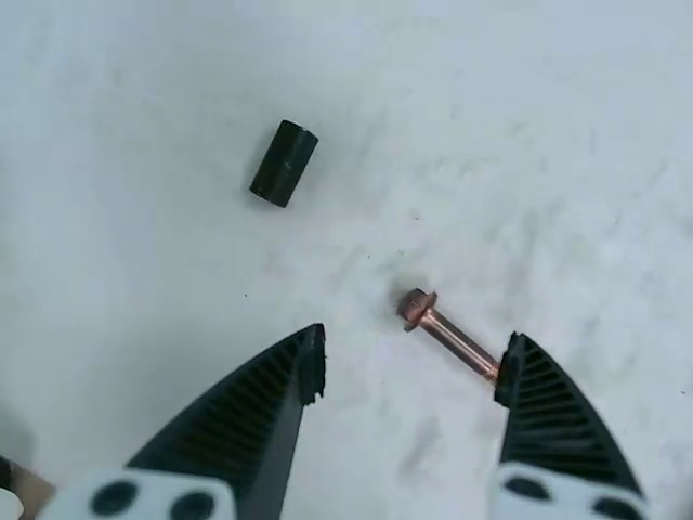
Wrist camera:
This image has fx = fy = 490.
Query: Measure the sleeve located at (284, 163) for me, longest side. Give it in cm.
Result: 3.6 centimetres
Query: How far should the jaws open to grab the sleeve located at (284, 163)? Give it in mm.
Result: 19 millimetres
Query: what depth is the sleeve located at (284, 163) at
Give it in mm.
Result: 222 millimetres
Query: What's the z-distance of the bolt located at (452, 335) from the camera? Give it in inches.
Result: 8.8 inches
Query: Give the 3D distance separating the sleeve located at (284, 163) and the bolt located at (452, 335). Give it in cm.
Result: 11.0 centimetres
